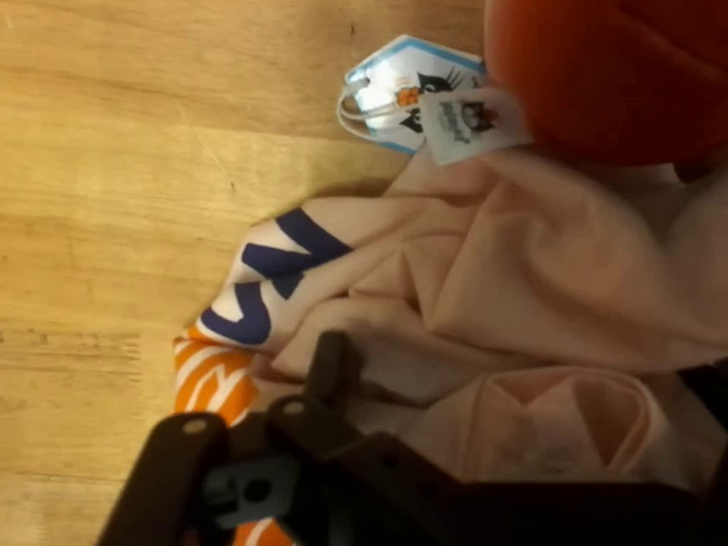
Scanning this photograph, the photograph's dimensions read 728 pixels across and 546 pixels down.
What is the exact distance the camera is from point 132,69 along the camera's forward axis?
17.9 cm

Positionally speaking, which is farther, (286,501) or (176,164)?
(176,164)

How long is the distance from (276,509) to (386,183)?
0.359 ft

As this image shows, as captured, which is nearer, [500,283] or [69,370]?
[500,283]

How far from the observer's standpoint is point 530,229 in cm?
14.1

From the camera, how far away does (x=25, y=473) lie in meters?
0.246

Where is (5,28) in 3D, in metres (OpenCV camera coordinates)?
(-0.110, -0.075, 0.177)

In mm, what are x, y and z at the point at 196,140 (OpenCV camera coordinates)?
(-55, -43, 186)

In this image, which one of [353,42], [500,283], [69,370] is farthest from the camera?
[69,370]

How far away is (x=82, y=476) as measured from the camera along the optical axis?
244mm

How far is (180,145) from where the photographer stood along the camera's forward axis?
18.7 cm

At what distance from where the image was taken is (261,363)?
18.0 centimetres

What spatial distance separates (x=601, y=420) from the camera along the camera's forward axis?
5.01 inches

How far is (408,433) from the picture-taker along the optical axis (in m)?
0.142

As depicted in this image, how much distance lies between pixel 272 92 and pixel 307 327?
7.5 cm

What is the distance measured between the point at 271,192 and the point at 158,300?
61 millimetres

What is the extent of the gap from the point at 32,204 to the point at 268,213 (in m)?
0.081

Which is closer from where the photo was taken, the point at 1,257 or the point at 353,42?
the point at 353,42

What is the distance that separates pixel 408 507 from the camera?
0.081 m

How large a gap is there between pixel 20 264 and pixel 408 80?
6.01 inches

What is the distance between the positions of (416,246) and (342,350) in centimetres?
3.9

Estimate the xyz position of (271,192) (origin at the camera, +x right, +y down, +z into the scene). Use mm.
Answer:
(-31, -27, 191)

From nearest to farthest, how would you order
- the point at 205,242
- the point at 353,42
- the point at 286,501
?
the point at 286,501 → the point at 353,42 → the point at 205,242
